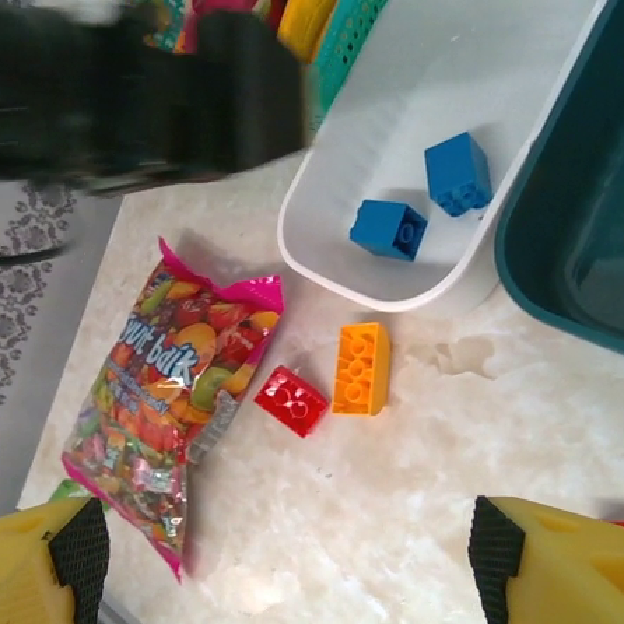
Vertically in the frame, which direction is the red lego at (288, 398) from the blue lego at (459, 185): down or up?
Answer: Down.
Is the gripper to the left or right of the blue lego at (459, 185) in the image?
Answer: Left.
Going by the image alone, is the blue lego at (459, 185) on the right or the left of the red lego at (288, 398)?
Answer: Right.
